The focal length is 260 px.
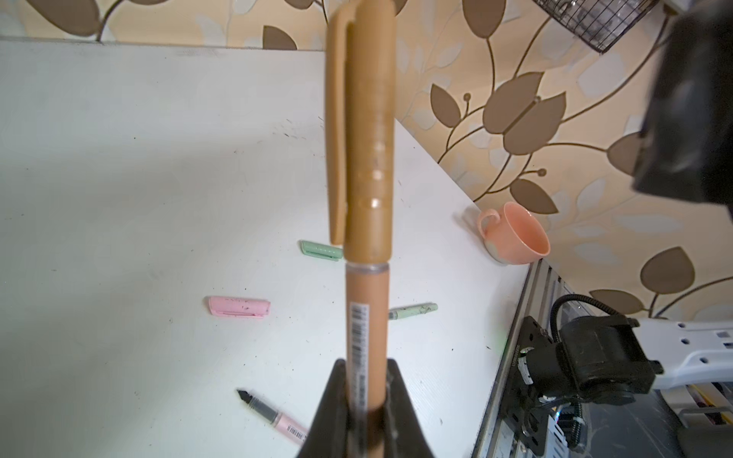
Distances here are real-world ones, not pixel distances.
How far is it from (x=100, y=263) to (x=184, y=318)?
3.49 inches

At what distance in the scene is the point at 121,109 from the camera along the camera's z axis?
0.325m

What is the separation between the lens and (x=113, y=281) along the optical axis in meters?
0.233

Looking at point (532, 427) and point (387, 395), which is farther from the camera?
point (532, 427)

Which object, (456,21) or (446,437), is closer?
(446,437)

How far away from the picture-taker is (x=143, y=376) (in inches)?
8.29

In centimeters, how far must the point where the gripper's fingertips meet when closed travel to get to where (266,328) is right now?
21.1

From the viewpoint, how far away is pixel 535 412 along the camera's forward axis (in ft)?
1.168

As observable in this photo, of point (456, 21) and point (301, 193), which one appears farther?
point (456, 21)

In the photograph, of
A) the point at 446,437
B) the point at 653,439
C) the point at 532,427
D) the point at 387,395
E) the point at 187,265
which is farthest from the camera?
the point at 653,439

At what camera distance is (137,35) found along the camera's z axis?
16.05 inches

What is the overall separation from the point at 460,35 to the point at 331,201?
674 millimetres

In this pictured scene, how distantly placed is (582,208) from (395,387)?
0.661m

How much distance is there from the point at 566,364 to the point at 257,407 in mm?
384

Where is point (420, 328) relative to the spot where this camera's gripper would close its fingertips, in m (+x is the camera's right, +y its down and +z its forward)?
(0.078, 0.081, 0.267)

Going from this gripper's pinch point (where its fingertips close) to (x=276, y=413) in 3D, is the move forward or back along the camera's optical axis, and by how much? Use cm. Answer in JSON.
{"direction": "forward", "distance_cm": 14.0}

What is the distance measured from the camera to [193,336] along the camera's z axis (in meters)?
0.239

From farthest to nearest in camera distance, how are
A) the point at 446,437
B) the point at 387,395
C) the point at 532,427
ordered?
the point at 532,427
the point at 446,437
the point at 387,395

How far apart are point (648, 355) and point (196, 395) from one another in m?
0.464

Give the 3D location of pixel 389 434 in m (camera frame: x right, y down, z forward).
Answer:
(0.006, 0.048, 0.063)

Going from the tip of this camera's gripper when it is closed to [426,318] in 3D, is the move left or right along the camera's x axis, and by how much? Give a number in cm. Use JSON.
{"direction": "right", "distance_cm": 8.8}

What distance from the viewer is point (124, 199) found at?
27.2 cm

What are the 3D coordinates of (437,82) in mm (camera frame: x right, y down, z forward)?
(175, -335, 627)

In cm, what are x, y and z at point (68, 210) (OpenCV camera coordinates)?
(-28.6, -1.6, 24.5)

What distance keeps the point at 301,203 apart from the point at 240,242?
0.103m

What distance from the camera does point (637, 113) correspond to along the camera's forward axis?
1.474 ft

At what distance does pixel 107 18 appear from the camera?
0.371 metres
